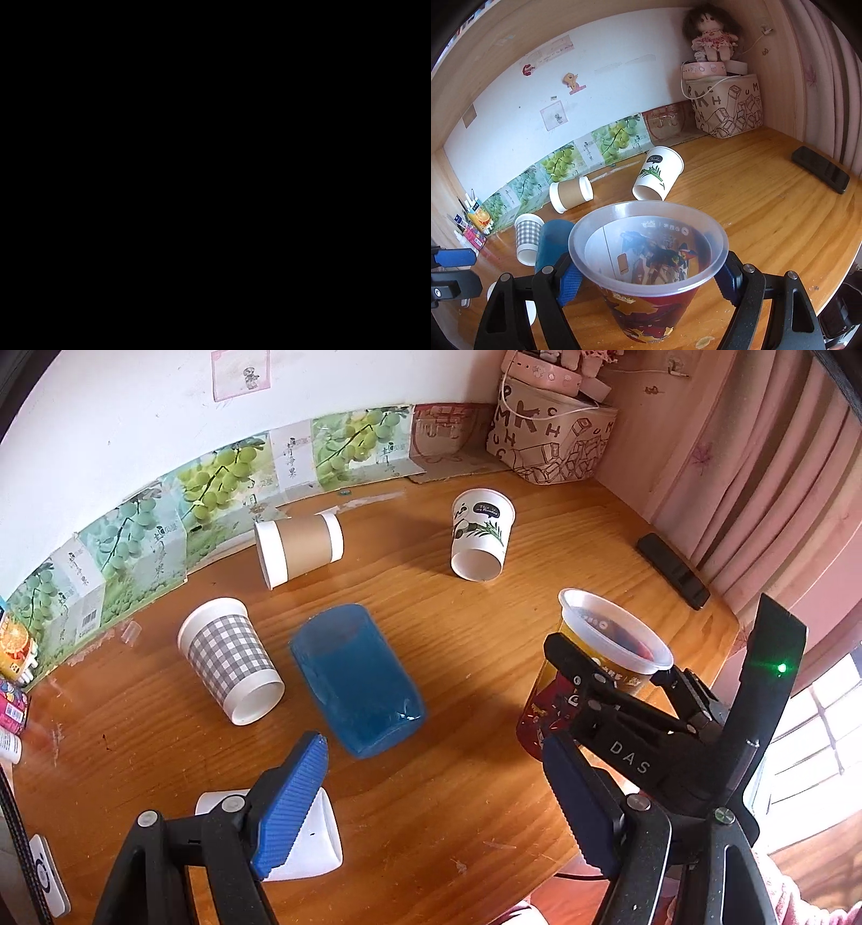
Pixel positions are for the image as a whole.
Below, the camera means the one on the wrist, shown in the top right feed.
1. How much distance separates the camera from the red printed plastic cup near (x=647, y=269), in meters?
approximately 0.107 m
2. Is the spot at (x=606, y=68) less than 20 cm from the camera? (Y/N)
N
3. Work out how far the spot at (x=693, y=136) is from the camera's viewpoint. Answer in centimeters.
approximately 44.8 cm
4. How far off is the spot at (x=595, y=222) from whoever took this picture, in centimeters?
approximately 10.7 cm
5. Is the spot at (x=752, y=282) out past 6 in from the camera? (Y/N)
N
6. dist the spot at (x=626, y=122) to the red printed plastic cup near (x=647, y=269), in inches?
approximately 16.9 in
